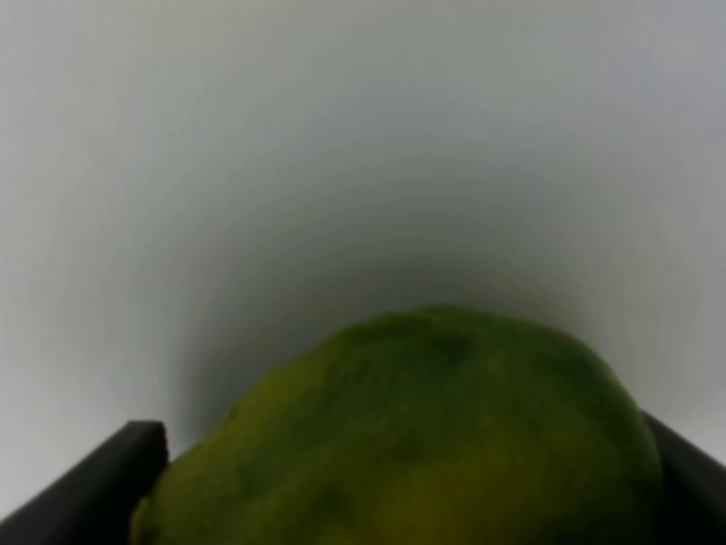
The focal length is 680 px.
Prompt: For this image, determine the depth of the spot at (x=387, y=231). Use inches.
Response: Around 4.6 in.

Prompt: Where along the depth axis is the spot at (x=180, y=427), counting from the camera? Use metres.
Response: Around 0.130 m.

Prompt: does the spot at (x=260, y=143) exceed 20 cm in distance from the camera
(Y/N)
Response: N.

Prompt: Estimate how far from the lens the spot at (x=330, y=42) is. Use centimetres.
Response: Around 10.7 cm.

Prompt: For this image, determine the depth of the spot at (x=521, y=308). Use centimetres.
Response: Around 12.2 cm.

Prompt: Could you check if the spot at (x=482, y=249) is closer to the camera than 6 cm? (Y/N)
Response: N.

